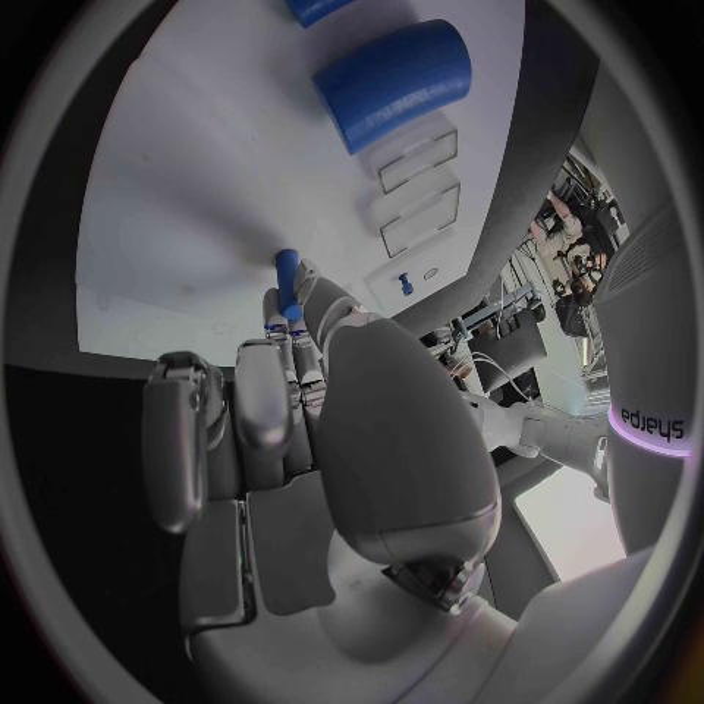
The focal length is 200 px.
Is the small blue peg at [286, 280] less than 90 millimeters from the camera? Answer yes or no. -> no
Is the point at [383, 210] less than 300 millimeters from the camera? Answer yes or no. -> yes
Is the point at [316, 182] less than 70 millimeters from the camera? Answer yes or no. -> no
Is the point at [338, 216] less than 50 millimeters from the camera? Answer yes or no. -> no
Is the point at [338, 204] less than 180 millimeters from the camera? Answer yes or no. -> yes
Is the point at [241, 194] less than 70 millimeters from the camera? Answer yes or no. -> no
